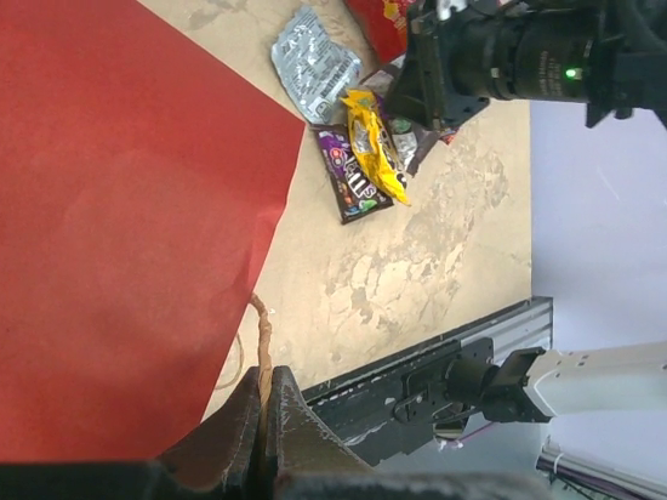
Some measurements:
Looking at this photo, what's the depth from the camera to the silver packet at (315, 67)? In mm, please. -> About 475 millimeters.
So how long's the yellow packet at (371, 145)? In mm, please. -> Probably 117 millimeters.
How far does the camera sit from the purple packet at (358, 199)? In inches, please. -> I'd say 19.9 inches.
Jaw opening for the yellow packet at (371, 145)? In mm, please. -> 38 millimeters or so.
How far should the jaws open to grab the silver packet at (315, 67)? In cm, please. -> I'd say 8.2 centimeters.
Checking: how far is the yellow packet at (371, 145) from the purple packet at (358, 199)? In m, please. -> 0.058 meters or so.
